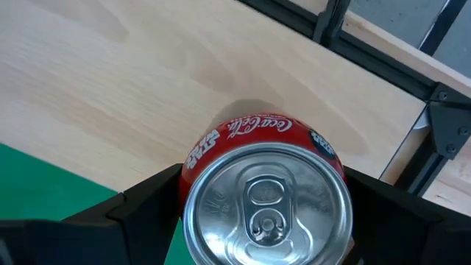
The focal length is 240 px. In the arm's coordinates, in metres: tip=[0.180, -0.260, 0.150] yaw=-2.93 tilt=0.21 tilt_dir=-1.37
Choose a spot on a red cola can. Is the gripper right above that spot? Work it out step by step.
Red cola can: pixel (265, 199)
Where the gripper would land: (260, 174)
Error right in the image ≈ -0.002 m
Error up in the image ≈ 0.000 m
Image right, in the arm's axes = (cos(yaw), sin(yaw)) = (cos(-2.93), sin(-2.93)) = (-0.978, -0.210)
Image up, in the arm's axes = (-sin(yaw), cos(yaw)) = (0.210, -0.978)
Move = error right · image right + error up · image up = -0.002 · (-0.978, -0.210) + 0.000 · (0.210, -0.978) = (0.002, 0.000) m
New position = tip + move = (0.180, -0.260) + (0.002, 0.000) = (0.182, -0.260) m
Length of the move = √(0.002² + 0.000²) = 0.002 m
Lined up (within 0.02 m)? 0.002 < 0.02, so yes
